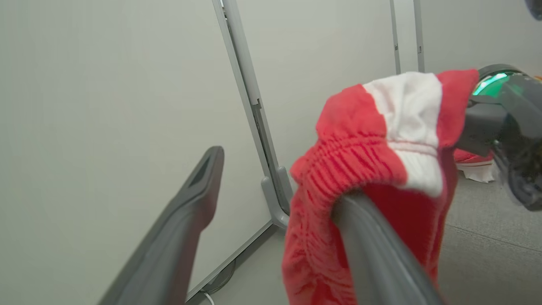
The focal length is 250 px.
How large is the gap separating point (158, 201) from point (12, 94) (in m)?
0.350

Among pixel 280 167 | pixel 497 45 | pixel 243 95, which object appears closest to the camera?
pixel 243 95

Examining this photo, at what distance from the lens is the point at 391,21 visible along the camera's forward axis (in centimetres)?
124.8

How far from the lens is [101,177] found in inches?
20.84

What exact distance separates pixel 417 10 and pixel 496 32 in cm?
38.1

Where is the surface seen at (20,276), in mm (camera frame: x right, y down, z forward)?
(-475, 236, 461)

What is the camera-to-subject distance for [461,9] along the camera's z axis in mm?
1033

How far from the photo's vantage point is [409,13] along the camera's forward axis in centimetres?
121.9

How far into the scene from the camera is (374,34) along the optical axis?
3.872ft

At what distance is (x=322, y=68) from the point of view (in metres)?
0.955

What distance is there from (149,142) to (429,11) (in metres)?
1.407

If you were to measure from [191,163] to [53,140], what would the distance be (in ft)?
0.938

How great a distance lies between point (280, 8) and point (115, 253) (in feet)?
2.723

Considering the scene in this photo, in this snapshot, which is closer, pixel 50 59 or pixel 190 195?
pixel 190 195

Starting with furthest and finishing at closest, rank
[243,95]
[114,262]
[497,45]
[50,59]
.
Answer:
[497,45], [243,95], [114,262], [50,59]

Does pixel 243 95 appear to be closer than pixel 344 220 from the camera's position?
No

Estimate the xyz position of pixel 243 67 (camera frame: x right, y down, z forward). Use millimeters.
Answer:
(-81, -257, 726)

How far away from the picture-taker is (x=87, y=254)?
53.2 cm

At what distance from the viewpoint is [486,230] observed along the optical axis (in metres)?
0.326

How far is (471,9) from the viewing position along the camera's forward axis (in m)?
1.002

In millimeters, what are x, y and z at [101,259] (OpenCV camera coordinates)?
(-373, 237, 552)

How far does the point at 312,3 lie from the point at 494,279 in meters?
0.923

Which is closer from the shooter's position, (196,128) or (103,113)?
(103,113)
